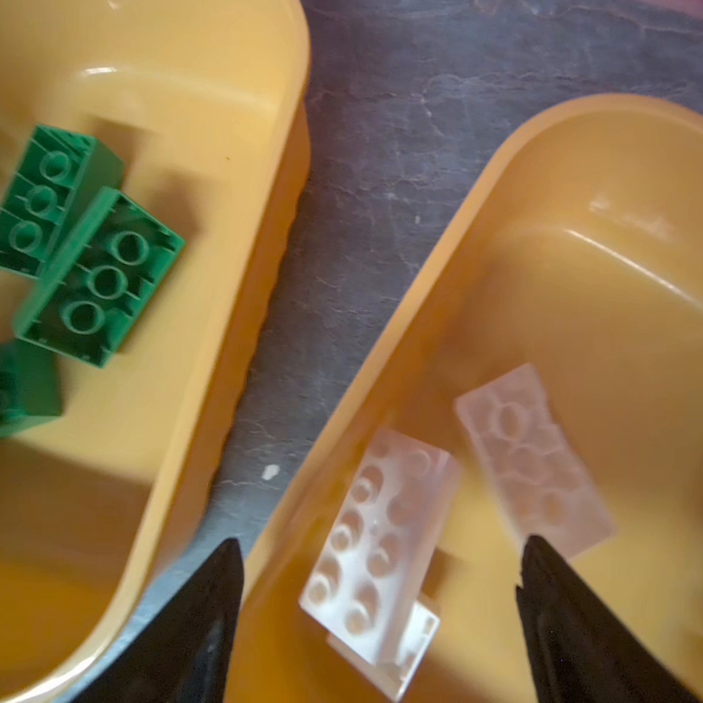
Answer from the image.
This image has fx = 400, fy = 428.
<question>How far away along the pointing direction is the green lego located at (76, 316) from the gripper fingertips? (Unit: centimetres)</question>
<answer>8.7 cm</answer>
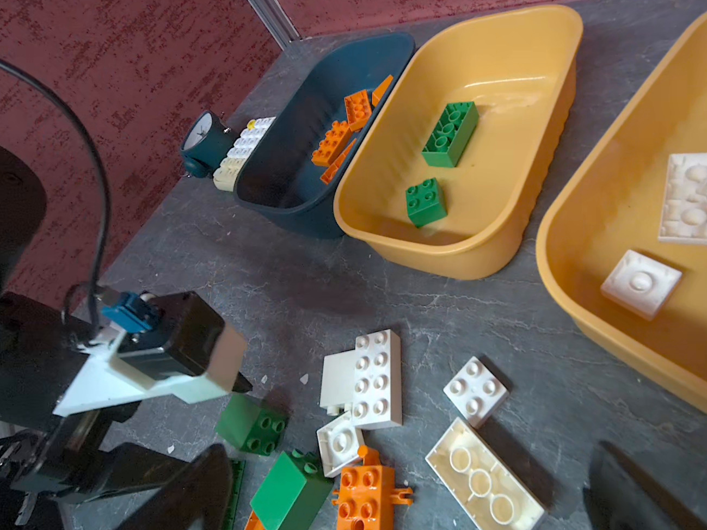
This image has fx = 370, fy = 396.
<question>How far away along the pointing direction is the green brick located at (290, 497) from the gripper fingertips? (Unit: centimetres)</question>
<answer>8.9 cm</answer>
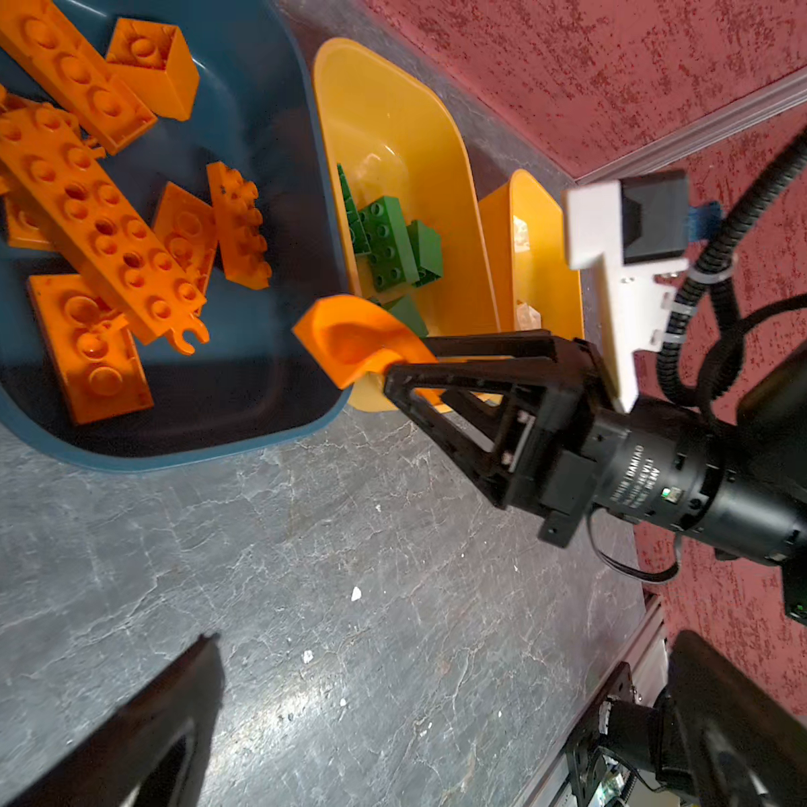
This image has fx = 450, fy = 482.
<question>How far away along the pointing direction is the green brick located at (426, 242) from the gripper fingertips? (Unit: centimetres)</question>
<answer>34.4 cm</answer>
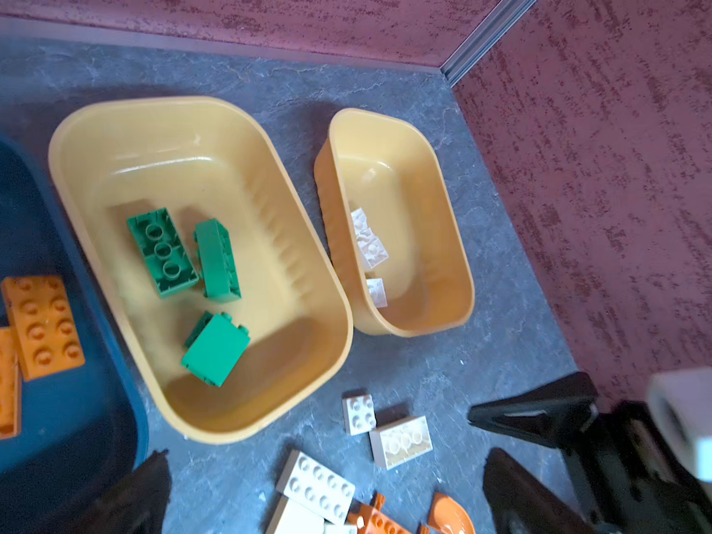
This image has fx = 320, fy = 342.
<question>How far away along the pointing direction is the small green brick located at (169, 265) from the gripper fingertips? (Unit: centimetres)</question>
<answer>18.1 cm</answer>
